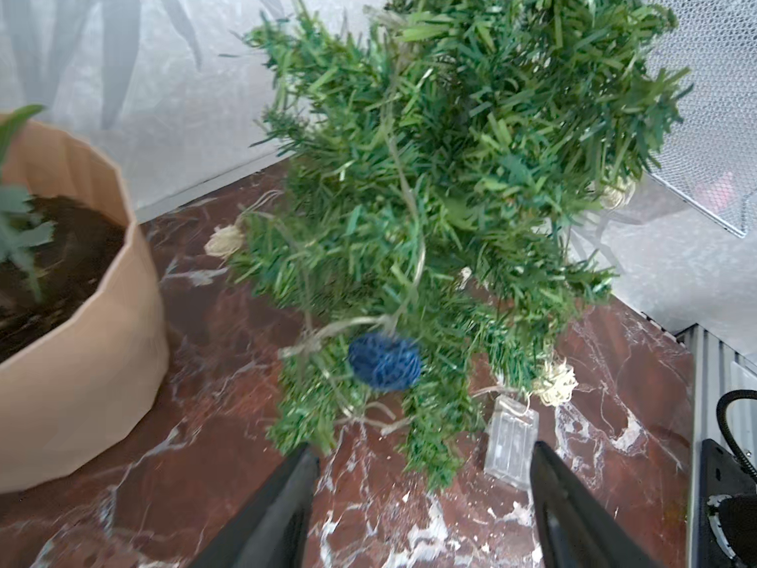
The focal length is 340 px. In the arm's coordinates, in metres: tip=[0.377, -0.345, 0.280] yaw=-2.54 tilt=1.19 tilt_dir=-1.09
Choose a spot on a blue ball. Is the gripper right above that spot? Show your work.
Blue ball: pixel (386, 361)
Where the gripper would land: (336, 535)
Error right in the image ≈ -0.008 m (measured parallel to the ground, though from here the point appears right of the landing spot)
Error up in the image ≈ 0.036 m
Image right, in the arm's axes = (cos(yaw), sin(yaw)) = (cos(-2.54), sin(-2.54)) = (-0.824, -0.566)
Image up, in the arm's axes = (-sin(yaw), cos(yaw)) = (0.566, -0.824)
Move = error right × image right + error up × image up = -0.008 × (-0.824, -0.566) + 0.036 × (0.566, -0.824) = (0.027, -0.025) m
Goal = tip + move = (0.377, -0.345) + (0.027, -0.025) = (0.404, -0.370) m
Length of the move = √(0.027² + (-0.025)²) = 0.037 m
Lined up (within 0.02 m)? 0.037 ≥ 0.02, so no
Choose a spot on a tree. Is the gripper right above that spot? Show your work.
Tree: pixel (459, 129)
Where the gripper would land: (336, 535)
Error right in the image ≈ 0.010 m
Error up in the image ≈ 0.122 m
Image right, in the arm's axes = (cos(yaw), sin(yaw)) = (cos(-2.54), sin(-2.54)) = (-0.824, -0.566)
Image up, in the arm's axes = (-sin(yaw), cos(yaw)) = (0.566, -0.824)
Move = error right × image right + error up × image up = 0.010 × (-0.824, -0.566) + 0.122 × (0.566, -0.824) = (0.061, -0.106) m
Goal = tip + move = (0.377, -0.345) + (0.061, -0.106) = (0.438, -0.451) m
Length of the move = √(0.061² + (-0.106)²) = 0.122 m
Lined up (within 0.02 m)? 0.122 ≥ 0.02, so no
